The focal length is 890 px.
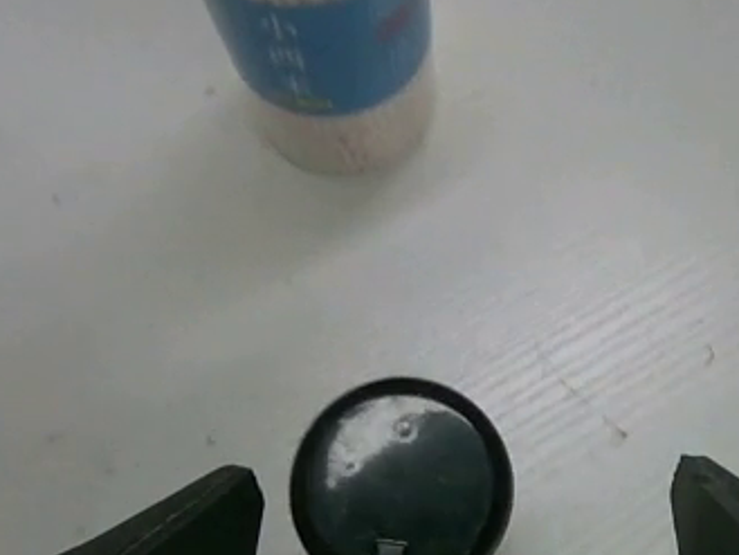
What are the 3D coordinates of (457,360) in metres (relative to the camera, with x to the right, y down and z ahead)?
(0.027, 0.026, 0.271)

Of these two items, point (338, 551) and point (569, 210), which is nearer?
point (338, 551)

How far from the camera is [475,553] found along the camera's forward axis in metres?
0.15

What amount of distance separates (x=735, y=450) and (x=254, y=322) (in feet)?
0.50

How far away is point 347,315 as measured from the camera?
0.919ft

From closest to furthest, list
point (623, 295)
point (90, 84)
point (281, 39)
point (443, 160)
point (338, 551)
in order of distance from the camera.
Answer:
point (338, 551) < point (281, 39) < point (623, 295) < point (443, 160) < point (90, 84)

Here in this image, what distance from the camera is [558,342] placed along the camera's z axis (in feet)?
0.88

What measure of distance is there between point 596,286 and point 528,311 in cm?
2.3

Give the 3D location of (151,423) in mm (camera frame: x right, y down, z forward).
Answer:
(-65, 45, 276)

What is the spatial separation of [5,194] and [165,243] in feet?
0.18

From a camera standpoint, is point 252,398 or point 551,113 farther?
point 551,113

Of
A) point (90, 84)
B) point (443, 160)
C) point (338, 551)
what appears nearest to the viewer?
point (338, 551)

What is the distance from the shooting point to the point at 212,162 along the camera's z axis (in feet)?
0.99

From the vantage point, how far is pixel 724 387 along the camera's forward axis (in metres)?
0.26

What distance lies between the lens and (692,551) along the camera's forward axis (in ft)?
0.42

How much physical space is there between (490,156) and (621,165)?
0.04 m

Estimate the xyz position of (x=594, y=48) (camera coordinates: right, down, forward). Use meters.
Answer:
(0.077, -0.078, 0.303)

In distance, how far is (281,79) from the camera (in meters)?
0.24

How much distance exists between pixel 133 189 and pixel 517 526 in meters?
0.16

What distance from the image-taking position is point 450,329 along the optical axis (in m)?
0.28

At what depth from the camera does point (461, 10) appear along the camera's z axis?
313 mm

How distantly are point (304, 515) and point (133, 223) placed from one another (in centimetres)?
16.5

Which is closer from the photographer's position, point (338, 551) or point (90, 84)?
point (338, 551)
